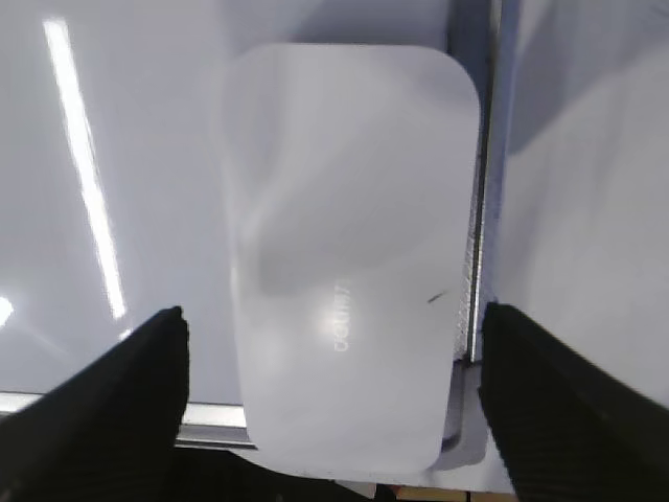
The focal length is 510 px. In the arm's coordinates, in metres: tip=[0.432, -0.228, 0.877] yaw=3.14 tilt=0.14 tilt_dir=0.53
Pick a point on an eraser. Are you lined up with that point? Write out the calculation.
Eraser: at (350, 209)
Spot straight below the gripper: (337, 302)
Gap right in the image ≈ 0.003 m
Gap up in the image ≈ 0.025 m
Image right, in the arm's axes = (cos(yaw), sin(yaw)) = (cos(3.14), sin(3.14)) = (-1.000, 0.002)
Image up, in the arm's axes = (-sin(yaw), cos(yaw)) = (-0.002, -1.000)
Move = gap right * image right + gap up * image up = 0.003 * (-1.000, 0.002) + 0.025 * (-0.002, -1.000) = (-0.003, -0.025) m
Target = tip + move = (0.432, -0.228) + (-0.003, -0.025) = (0.429, -0.253) m
Length of the move = sqrt((-0.003)^2 + (-0.025)^2) = 0.025 m
Lined up (within 0.02 m)? 0.025 >= 0.02, so no
